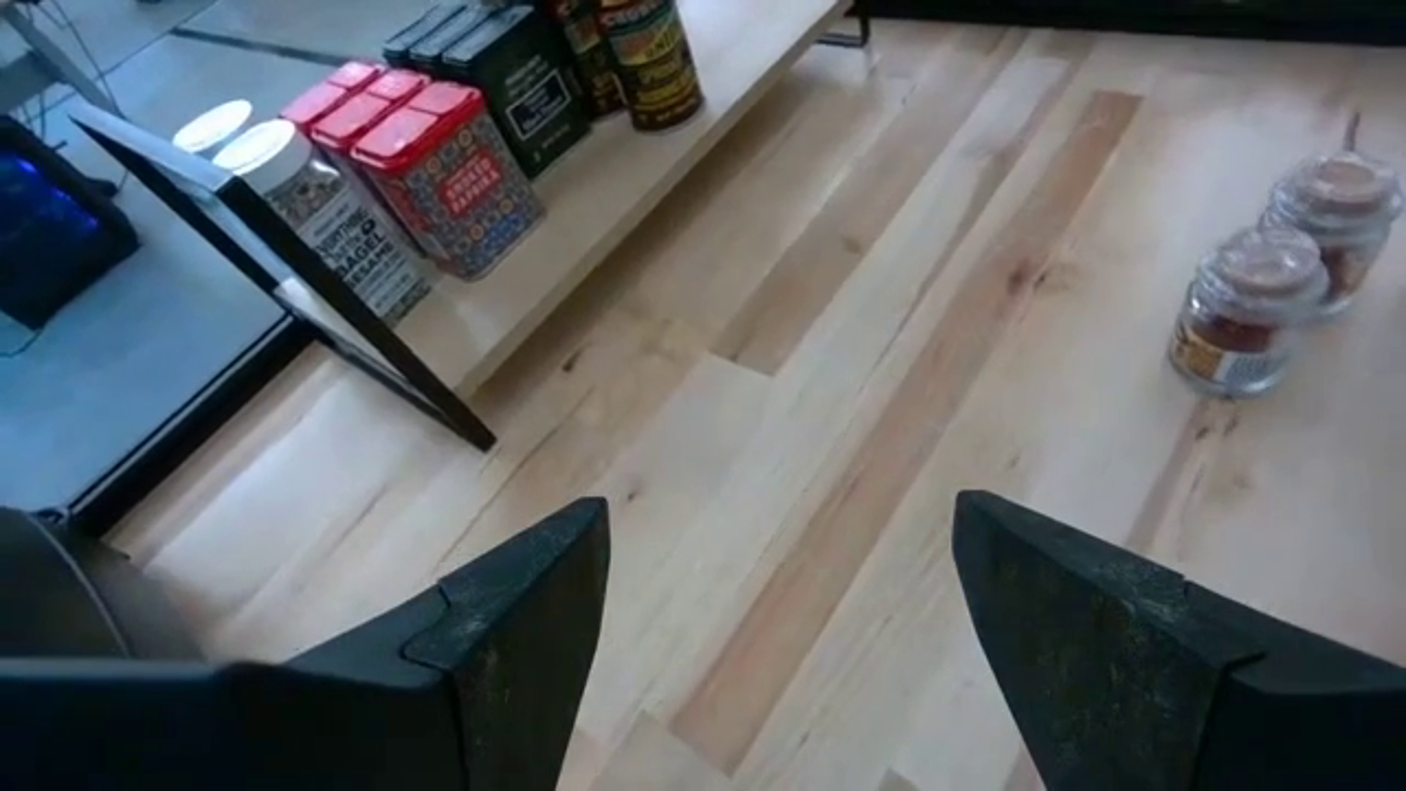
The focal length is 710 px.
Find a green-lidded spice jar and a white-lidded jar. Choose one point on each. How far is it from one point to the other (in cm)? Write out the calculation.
Green-lidded spice jar: pixel (651, 95), depth ≈ 42.2 cm
White-lidded jar: pixel (343, 227), depth ≈ 35.5 cm
Gap across the image ≈ 17.7 cm
Depth gap = 42.2 - 35.5 = 6.7 cm
Straight-line distance = √(gap across the image² + depth gap²) = √(17.7² + 6.7²) = 18.9 cm
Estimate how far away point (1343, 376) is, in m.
0.280
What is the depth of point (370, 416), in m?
0.428
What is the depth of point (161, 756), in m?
0.036
